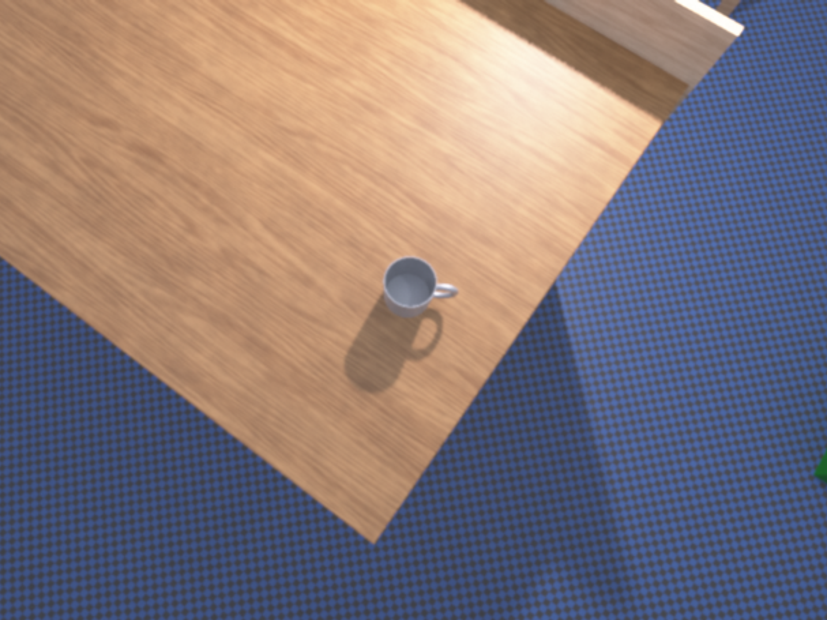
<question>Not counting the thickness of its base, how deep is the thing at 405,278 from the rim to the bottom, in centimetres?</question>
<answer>roughly 7 cm</answer>
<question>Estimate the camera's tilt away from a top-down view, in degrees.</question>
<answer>roughly 16°</answer>
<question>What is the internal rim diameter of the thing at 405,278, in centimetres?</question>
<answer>roughly 8 cm</answer>
